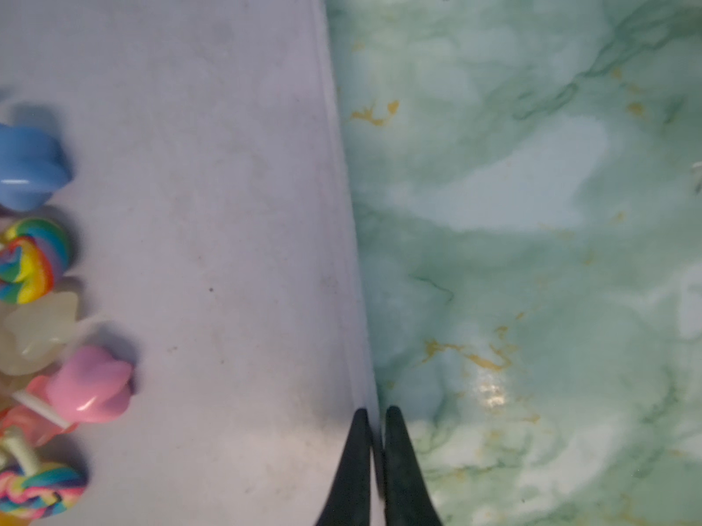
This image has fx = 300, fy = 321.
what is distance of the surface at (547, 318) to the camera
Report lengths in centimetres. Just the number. 9.2
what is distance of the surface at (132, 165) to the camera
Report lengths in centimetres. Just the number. 9.4
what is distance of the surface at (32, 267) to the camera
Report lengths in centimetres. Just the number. 9.1
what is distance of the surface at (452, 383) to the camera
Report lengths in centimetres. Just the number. 9.8
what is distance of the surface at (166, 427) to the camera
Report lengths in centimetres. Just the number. 10.7
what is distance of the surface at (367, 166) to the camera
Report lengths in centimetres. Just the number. 8.8
